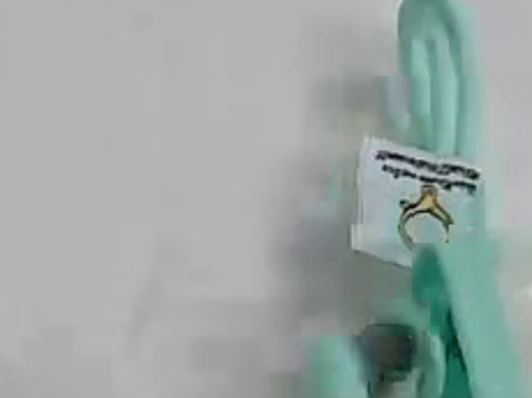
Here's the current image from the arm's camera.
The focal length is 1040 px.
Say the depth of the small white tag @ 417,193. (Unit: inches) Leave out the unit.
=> 8.5
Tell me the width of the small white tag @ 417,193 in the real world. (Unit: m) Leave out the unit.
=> 0.024
